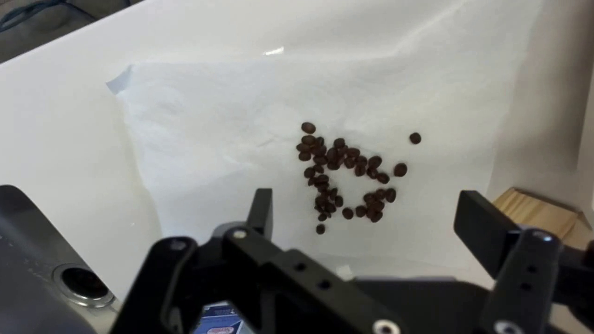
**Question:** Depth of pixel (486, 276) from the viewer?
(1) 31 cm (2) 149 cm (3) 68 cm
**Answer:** 1

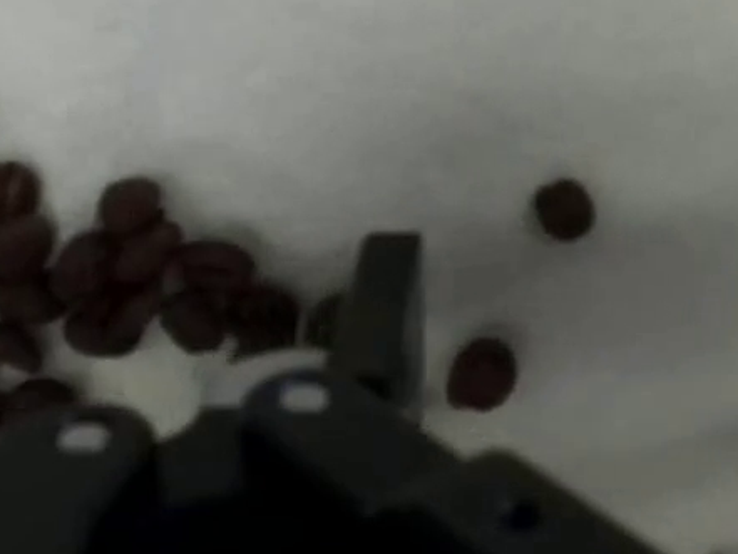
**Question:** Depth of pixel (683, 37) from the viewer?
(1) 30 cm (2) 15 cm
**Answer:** 2

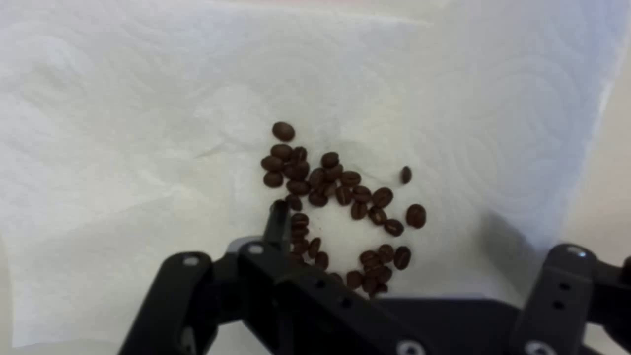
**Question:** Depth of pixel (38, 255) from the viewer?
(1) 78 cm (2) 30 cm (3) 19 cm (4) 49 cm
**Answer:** 3

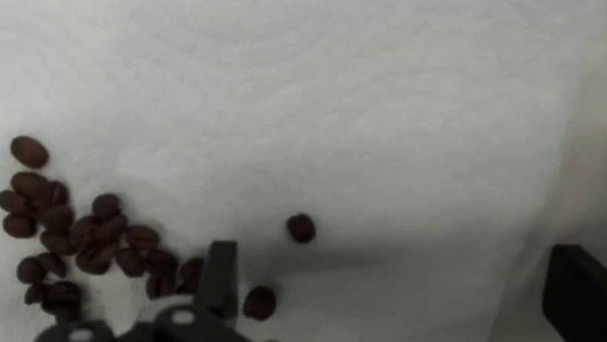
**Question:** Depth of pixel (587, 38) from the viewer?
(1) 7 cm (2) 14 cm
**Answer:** 2

